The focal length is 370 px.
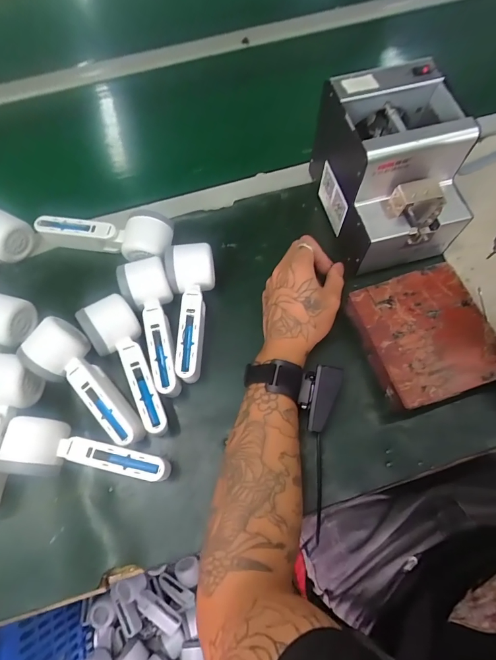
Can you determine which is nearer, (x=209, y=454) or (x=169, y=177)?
(x=209, y=454)

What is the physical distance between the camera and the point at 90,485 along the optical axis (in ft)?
1.303

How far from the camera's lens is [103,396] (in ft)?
1.269

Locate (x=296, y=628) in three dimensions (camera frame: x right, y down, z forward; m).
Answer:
(0.031, 0.194, 0.242)

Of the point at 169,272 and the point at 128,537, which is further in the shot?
the point at 169,272

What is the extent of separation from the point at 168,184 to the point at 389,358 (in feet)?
2.278

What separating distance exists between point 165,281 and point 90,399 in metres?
0.154

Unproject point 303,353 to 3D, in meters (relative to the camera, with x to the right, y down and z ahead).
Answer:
(0.058, 0.025, 0.394)

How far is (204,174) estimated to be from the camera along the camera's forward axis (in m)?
0.862

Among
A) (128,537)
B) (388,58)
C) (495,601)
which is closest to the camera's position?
(495,601)

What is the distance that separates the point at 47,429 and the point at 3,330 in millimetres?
132

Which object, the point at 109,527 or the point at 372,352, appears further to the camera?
the point at 372,352

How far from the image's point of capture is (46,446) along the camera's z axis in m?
0.369

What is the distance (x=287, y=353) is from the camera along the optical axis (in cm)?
39.3

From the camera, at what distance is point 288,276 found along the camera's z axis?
0.400 m

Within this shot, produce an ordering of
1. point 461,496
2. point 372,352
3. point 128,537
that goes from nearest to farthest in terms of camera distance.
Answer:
1. point 128,537
2. point 372,352
3. point 461,496

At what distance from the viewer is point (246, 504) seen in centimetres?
32.1

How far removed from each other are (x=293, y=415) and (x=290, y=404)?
0.011 meters

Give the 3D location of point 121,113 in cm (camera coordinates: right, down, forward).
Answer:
(-25.0, -42.7, 73.7)

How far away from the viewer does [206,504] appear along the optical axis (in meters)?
0.379

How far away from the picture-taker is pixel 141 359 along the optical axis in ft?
1.320

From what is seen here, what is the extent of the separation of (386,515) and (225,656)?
0.318 meters

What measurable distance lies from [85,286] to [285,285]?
323 millimetres
